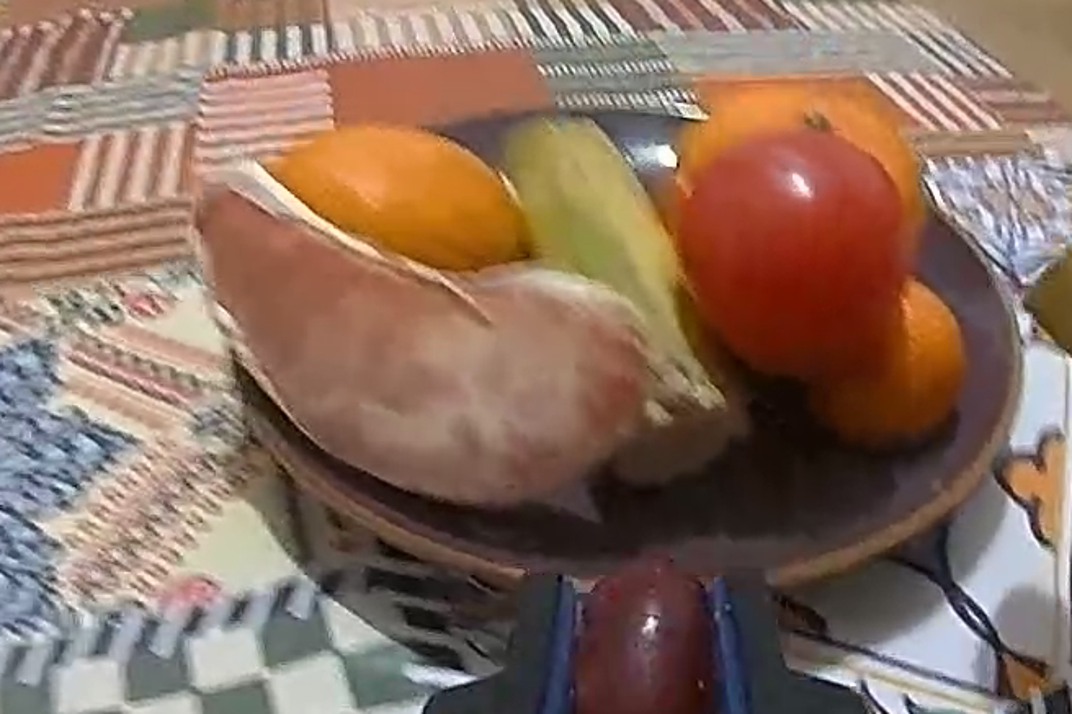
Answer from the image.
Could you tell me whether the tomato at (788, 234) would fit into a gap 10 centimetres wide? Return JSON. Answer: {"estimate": true}
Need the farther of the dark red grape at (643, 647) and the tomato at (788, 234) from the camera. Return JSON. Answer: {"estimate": "tomato"}
